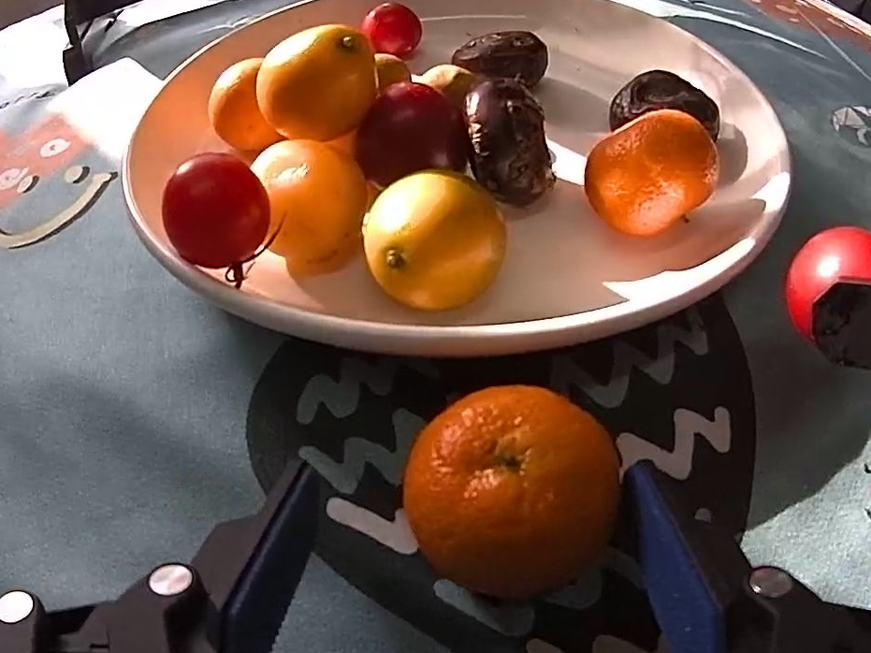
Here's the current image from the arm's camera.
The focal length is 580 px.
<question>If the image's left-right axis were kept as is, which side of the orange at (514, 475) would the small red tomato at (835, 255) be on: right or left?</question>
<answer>right</answer>
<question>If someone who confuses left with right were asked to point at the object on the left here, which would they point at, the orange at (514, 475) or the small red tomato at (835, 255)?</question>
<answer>the small red tomato</answer>
